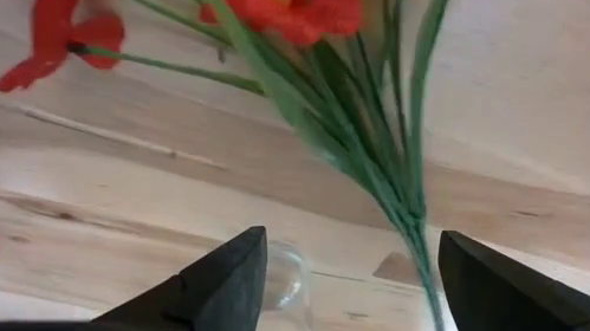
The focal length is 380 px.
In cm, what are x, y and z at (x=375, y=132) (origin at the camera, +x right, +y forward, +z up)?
(3.1, 14.4, 1.2)

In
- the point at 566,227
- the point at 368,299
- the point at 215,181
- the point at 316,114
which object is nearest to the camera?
the point at 316,114

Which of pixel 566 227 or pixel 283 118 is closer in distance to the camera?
pixel 283 118

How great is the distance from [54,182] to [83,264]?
52mm

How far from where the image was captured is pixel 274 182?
0.164m

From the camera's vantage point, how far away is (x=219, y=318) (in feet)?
0.233

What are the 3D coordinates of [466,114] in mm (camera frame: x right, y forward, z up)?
(66, 144, 20)

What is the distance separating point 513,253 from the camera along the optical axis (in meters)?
0.195

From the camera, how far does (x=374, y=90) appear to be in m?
0.136

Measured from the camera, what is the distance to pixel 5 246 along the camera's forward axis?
0.185 metres

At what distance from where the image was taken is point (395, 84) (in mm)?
136

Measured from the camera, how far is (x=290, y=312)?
0.221m

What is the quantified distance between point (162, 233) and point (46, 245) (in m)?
0.055

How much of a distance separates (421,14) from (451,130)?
4.8 cm

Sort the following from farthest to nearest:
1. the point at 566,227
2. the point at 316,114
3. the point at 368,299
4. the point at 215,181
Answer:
the point at 368,299
the point at 566,227
the point at 215,181
the point at 316,114

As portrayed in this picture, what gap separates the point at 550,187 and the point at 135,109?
0.179m

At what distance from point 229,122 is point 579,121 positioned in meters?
0.139

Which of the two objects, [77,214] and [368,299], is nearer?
[77,214]

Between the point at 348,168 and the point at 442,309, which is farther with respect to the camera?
the point at 442,309

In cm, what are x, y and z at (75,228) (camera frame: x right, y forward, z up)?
(-9.9, 17.9, -2.9)

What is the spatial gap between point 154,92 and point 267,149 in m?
0.045

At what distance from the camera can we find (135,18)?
0.124m

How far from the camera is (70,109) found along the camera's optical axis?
14.3 centimetres
